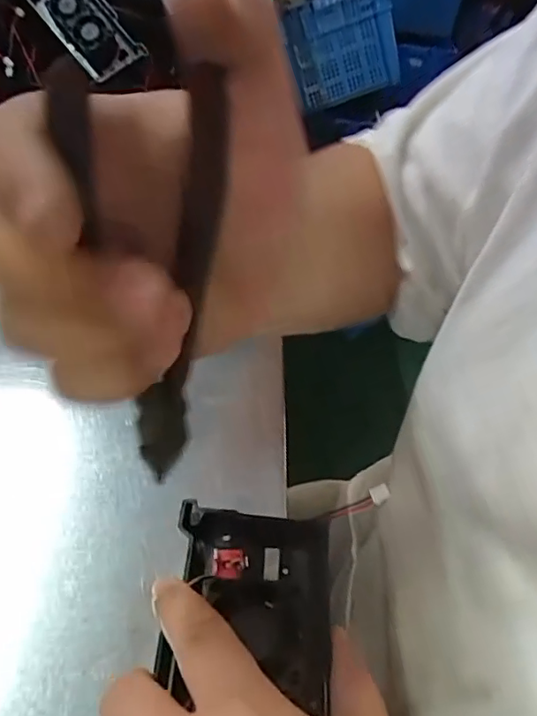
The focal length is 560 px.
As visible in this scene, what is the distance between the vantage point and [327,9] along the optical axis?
1.70m

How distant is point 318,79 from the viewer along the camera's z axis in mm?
1844

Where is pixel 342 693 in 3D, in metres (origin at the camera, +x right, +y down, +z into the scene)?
(0.027, 0.121, 0.202)

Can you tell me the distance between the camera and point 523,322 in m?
0.24

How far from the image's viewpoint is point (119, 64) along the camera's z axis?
0.64 m

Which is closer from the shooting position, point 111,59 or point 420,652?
point 420,652

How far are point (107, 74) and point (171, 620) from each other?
2.076ft

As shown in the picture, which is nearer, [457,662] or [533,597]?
[533,597]

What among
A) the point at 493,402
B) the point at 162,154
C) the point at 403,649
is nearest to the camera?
the point at 162,154

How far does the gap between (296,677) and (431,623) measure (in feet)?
0.30

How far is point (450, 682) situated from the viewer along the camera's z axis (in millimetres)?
243

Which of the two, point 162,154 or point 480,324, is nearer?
point 162,154

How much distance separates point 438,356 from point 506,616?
4.94 inches

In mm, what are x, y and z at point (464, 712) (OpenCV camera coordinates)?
(80, 145, 230)

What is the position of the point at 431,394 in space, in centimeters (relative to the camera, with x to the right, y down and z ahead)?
(8.5, 1.9, 29.3)

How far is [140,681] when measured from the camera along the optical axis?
0.19 metres

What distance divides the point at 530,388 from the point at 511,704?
4.83 inches

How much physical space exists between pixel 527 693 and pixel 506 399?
4.44 inches

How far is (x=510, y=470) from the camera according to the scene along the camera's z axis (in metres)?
0.23

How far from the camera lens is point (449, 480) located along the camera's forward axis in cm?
27.4

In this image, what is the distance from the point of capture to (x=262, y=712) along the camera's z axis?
0.17 meters

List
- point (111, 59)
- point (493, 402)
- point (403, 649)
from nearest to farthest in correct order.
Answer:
point (493, 402), point (403, 649), point (111, 59)

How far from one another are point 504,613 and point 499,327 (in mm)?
121
